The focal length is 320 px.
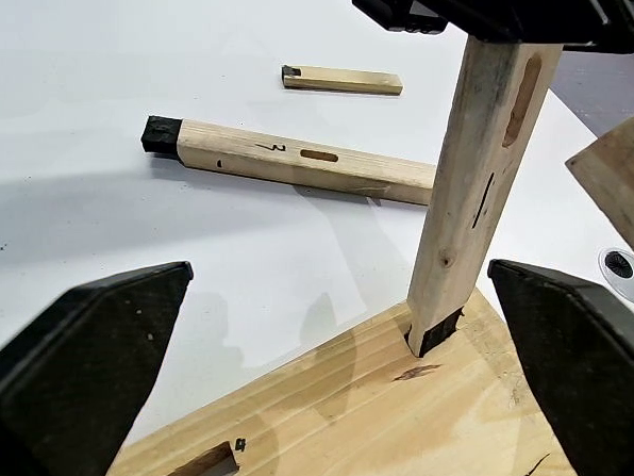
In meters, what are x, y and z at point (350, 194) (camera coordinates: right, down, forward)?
(0.029, -0.038, 0.280)

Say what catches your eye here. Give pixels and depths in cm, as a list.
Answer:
- board (406,417): 16.4 cm
- short crossbar (343,79): 35.8 cm

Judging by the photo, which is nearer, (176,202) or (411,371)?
(411,371)

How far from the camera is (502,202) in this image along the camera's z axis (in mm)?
152

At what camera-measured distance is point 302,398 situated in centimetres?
16.7

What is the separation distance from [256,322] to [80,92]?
0.880 feet

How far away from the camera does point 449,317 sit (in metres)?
0.179

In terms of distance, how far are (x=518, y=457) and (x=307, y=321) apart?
13.6 centimetres

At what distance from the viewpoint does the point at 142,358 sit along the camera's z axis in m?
0.077

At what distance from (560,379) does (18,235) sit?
29.0cm

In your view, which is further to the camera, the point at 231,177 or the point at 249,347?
the point at 231,177

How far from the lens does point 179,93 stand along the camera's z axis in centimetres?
32.2

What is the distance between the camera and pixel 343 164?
0.269 metres

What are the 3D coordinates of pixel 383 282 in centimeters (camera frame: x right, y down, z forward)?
(5.0, 3.3, 23.6)

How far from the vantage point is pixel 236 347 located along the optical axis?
196 mm

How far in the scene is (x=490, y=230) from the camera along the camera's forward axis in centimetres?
15.9

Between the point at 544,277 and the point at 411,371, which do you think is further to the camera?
the point at 411,371

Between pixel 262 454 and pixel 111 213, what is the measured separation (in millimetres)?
189
